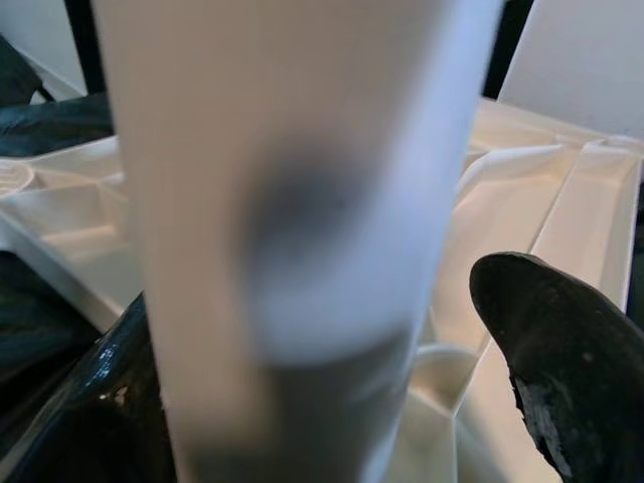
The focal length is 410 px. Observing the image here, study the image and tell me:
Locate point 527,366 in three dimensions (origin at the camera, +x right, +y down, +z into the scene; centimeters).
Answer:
(3.8, 2.4, 7.4)

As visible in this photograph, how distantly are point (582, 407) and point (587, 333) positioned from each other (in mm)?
11

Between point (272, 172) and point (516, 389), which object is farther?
point (516, 389)

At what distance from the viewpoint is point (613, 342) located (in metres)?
0.062

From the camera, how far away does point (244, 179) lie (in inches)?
1.75

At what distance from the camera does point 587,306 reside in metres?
0.069

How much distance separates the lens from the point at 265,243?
46 millimetres

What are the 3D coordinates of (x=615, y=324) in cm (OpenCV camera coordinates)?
(4.7, 1.4, 6.5)

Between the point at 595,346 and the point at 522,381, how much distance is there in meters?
0.017

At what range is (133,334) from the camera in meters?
0.066

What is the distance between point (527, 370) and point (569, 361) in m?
0.011

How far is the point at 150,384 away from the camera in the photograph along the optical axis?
6.2cm

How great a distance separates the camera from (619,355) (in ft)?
0.199

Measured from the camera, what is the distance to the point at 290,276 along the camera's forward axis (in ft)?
0.159

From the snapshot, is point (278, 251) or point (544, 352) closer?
point (278, 251)

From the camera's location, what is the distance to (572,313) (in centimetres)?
6.9

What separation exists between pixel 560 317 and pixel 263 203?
0.185 feet

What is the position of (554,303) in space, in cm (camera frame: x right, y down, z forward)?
(4.1, 1.2, 7.2)

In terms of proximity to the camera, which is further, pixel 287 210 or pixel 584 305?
pixel 584 305

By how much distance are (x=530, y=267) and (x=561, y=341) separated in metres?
0.018
